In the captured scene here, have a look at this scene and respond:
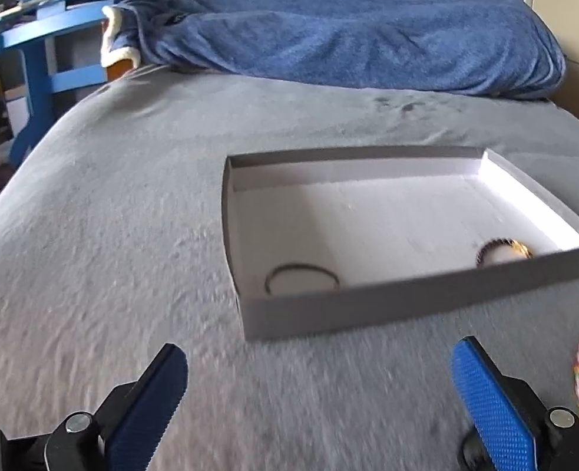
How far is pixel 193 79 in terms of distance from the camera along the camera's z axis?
2.730 ft

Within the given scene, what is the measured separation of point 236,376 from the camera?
17.9cm

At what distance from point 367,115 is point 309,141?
0.165 m

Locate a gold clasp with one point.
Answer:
(521,249)

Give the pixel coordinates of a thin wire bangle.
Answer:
[302,279]

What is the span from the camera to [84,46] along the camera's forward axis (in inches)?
57.92

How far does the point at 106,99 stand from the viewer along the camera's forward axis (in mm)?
580

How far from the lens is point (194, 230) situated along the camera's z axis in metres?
0.292

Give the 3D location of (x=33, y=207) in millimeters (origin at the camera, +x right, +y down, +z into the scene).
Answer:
(-267, -31, 308)

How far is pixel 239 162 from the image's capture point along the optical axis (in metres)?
0.333

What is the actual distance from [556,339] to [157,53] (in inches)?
39.99

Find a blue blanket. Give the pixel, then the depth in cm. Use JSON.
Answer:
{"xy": [351, 30], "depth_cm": 87.1}

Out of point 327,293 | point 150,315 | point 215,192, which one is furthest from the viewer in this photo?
point 215,192

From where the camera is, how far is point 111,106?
0.559 metres

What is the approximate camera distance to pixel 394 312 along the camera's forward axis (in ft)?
0.662

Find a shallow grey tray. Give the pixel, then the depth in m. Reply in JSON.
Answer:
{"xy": [416, 298], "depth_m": 0.198}

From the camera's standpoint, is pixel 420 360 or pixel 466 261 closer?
pixel 420 360

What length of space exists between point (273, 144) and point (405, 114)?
277mm

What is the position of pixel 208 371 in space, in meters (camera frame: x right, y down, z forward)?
(-0.045, 0.072, 0.182)

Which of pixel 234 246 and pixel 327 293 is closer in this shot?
pixel 327 293

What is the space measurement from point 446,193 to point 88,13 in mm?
1398
